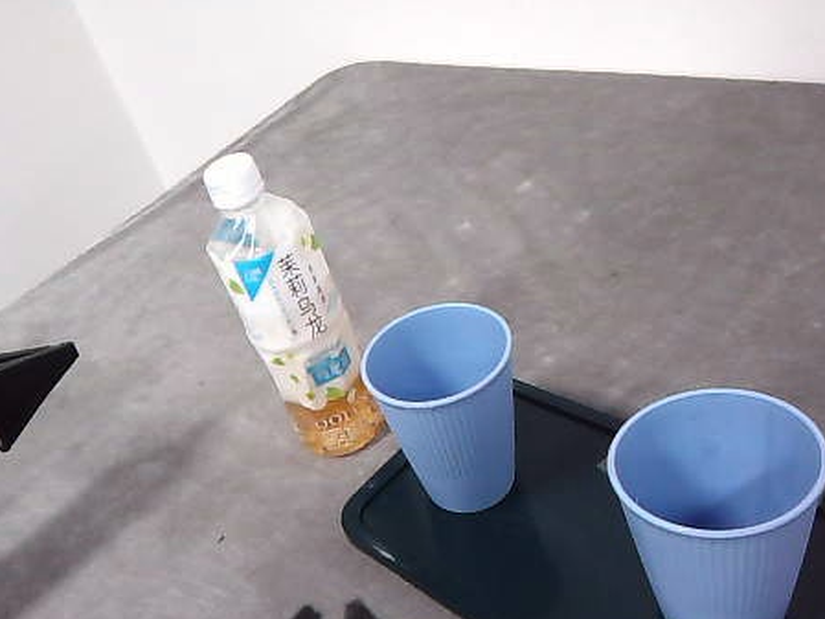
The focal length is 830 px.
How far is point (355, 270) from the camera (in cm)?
71.9
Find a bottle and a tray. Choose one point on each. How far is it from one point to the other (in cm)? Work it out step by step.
Bottle: pixel (267, 256), depth ≈ 45.7 cm
Tray: pixel (541, 568), depth ≈ 45.6 cm
Offset in the image plane ≈ 22.9 cm
Depth offset = 45.7 − 45.6 = 0.1 cm
Straight-line distance = √(offset in the image plane² + depth offset²) = √(22.9² + 0.1²) = 22.9 cm
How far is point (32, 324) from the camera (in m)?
0.838
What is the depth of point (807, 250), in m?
0.561
